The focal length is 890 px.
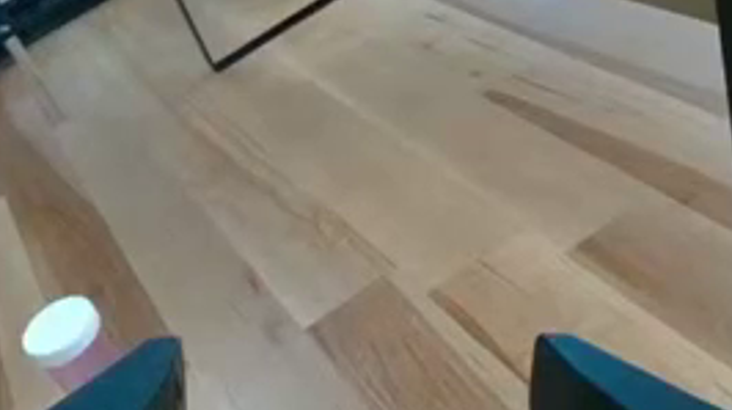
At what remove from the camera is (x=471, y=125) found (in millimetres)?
415

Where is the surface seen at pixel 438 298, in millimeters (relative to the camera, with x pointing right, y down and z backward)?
(26, 35, -335)

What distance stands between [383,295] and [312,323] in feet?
0.098

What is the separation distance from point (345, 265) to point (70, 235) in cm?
17.1

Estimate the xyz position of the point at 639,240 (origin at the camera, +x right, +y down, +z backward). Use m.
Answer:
(0.097, 0.013, -0.327)

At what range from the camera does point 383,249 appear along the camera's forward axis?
0.367 metres

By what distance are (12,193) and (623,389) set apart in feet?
1.586

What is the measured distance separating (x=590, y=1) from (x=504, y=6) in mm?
46

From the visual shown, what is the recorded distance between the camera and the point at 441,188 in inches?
15.21

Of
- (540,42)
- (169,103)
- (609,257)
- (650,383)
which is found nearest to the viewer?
(650,383)

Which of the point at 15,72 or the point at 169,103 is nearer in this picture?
the point at 169,103

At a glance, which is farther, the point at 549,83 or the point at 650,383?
the point at 549,83

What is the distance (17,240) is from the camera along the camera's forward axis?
0.471m

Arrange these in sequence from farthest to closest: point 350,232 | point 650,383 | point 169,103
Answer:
point 169,103 > point 350,232 > point 650,383

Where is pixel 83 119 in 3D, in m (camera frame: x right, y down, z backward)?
(-0.182, -0.055, -0.560)

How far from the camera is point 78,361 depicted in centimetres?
28.7

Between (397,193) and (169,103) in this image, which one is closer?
(397,193)

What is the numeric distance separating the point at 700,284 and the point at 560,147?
0.323 ft

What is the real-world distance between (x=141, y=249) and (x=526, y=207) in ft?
0.605

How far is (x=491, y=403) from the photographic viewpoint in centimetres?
29.1

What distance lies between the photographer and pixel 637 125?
377 millimetres

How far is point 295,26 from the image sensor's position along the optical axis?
0.559 metres

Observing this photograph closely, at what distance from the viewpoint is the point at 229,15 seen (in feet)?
2.002
